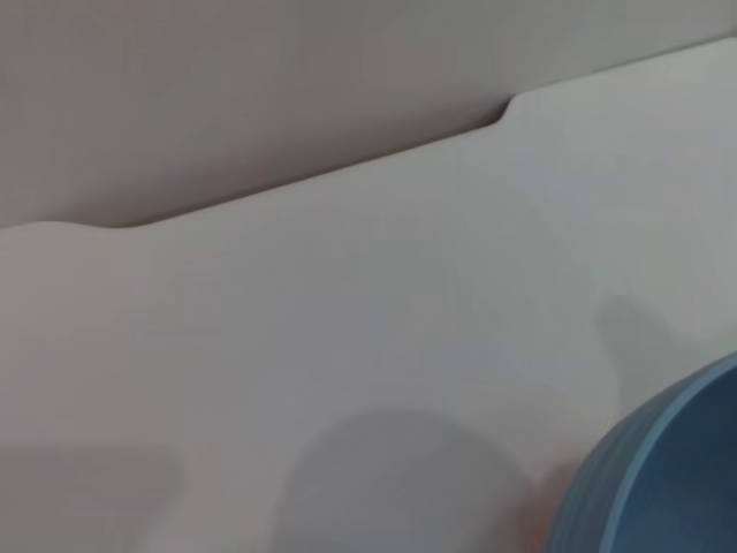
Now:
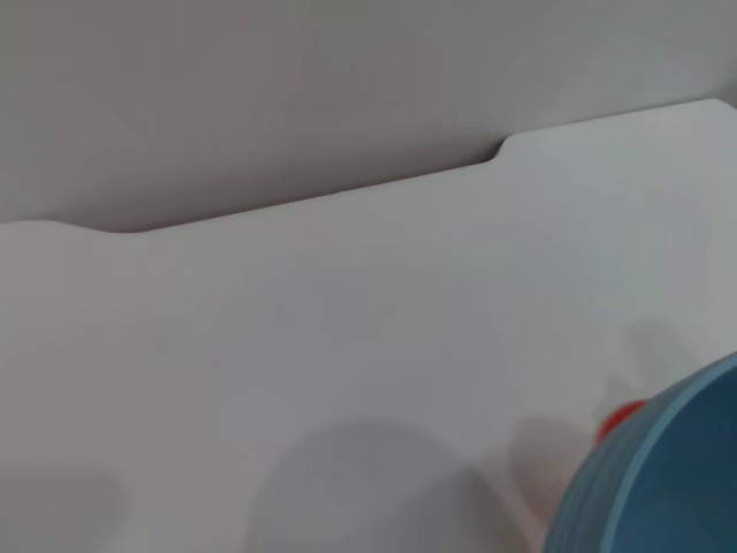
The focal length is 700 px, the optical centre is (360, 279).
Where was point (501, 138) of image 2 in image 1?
[507, 98]
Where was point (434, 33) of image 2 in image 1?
[424, 0]
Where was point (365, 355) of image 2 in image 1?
[372, 333]
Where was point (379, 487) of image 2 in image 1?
[390, 464]
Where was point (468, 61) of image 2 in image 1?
[463, 24]
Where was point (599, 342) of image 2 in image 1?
[612, 303]
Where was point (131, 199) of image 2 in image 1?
[134, 193]
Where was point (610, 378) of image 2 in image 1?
[624, 338]
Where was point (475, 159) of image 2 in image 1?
[481, 121]
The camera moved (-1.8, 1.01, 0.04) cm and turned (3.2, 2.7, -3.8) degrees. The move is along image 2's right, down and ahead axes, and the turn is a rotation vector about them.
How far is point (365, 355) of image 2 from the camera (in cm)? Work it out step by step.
Match in image 1: (372, 333)
Lens distortion: small
Corrected for the turn = (372, 333) rotated by (-3.2, -2.7, 3.8) degrees = (334, 372)
Shift in x = 334 − 365 = -31 px
Pixels from centre = 334 − 360 = -26 px
Depth = (focal length × move right − pixels from centre × move ahead) ÷ shift = (700 × (-1.8) − (-26) × 0.04) ÷ (-31) = (-1260 − (-1.04)) ÷ (-31) = -1258.96 ÷ (-31) = 40.6 cm
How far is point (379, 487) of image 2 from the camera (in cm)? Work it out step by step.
Match in image 1: (390, 464)
Lens distortion: small
Corrected for the turn = (390, 464) rotated by (-3.2, -2.7, 3.8) degrees = (343, 507)
Shift in x = 343 − 379 = -36 px
Pixels from centre = 343 − 360 = -17 px
Depth = (focal length × move right − pixels from centre × move ahead) ÷ shift = (700 × (-1.8) − (-17) × 0.04) ÷ (-36) = (-1260 − (-0.68)) ÷ (-36) = -1259.32 ÷ (-36) = 35.0 cm
